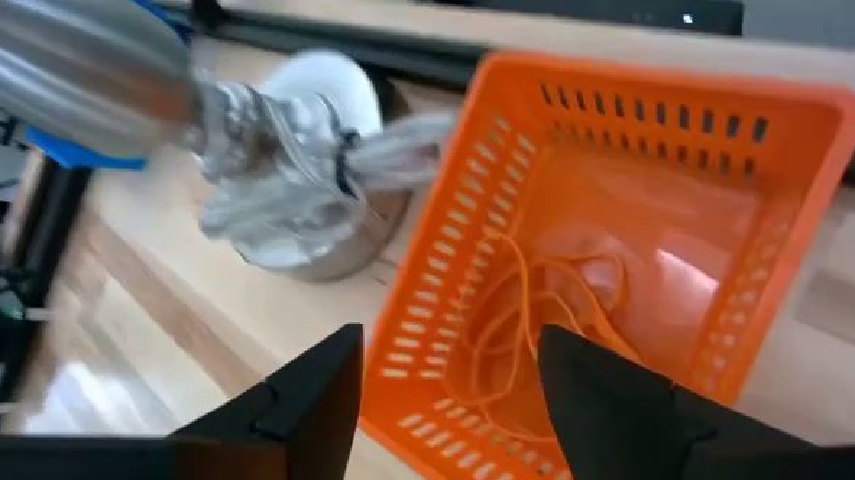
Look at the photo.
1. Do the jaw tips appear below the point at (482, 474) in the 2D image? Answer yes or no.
No.
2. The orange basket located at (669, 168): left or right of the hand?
The orange basket located at (669, 168)? right.
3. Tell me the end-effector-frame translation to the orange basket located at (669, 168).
It's 93 mm right, 26 mm up and 89 mm forward in the gripper's frame.
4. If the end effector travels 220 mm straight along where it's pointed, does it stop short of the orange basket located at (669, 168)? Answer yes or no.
No.
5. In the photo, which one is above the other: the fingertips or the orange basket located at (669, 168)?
In the photo, the orange basket located at (669, 168) is above the fingertips.
